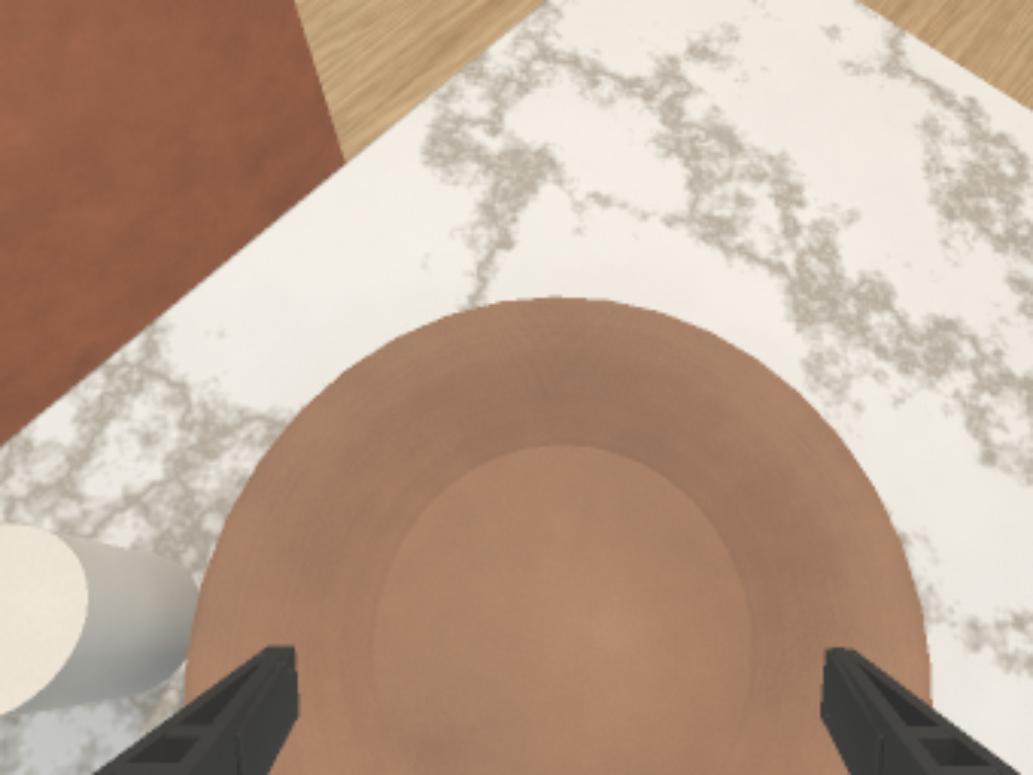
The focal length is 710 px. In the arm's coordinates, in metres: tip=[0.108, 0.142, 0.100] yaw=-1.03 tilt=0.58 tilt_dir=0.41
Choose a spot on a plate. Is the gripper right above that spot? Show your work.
Plate: at (557, 697)
Where the gripper would land: (534, 662)
Offset right in the image ≈ 0.007 m
Offset up in the image ≈ -0.009 m
Image right, in the arm's axes = (cos(yaw), sin(yaw)) = (cos(-1.03), sin(-1.03)) = (0.515, -0.857)
Image up, in the arm's axes = (-sin(yaw), cos(yaw)) = (0.857, 0.515)
Move = offset right × image right + offset up × image up = 0.007 × (0.515, -0.857) + (-0.009) × (0.857, 0.515) = (-0.004, -0.011) m
Target = tip + move = (0.108, 0.142) + (-0.004, -0.011) = (0.104, 0.131) m
Distance to move = √((-0.004)² + (-0.011)²) = 0.012 m
Lined up (within 0.02 m)? 0.012 < 0.02, so yes
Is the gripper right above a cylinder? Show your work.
Cylinder: at (34, 624)
Where the gripper would land: (534, 662)
Offset right in the image ≈ -0.094 m
Offset up in the image ≈ 0.007 m
Image right, in the arm's axes = (cos(yaw), sin(yaw)) = (cos(-1.03), sin(-1.03)) = (0.515, -0.857)
Image up, in the arm's axes = (-sin(yaw), cos(yaw)) = (0.857, 0.515)
Move = offset right × image right + offset up × image up = -0.094 × (0.515, -0.857) + 0.007 × (0.857, 0.515) = (-0.042, 0.084) m
Target = tip + move = (0.108, 0.142) + (-0.042, 0.084) = (0.066, 0.226) m
Distance to move = √((-0.042)² + 0.084²) = 0.094 m
Lined up (within 0.02 m)? 0.094 ≥ 0.02, so no
